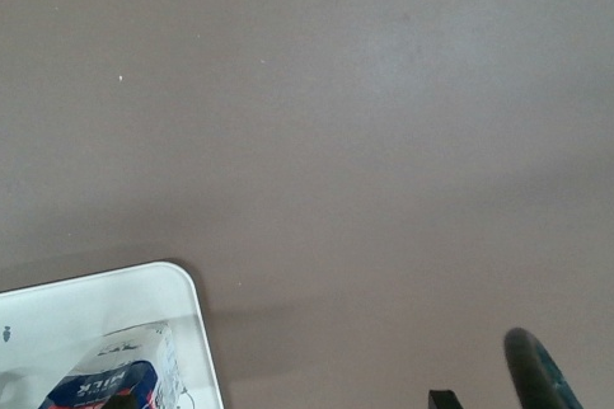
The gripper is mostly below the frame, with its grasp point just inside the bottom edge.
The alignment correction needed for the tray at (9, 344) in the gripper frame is 29.5 centimeters to the left and 10.3 centimeters down.
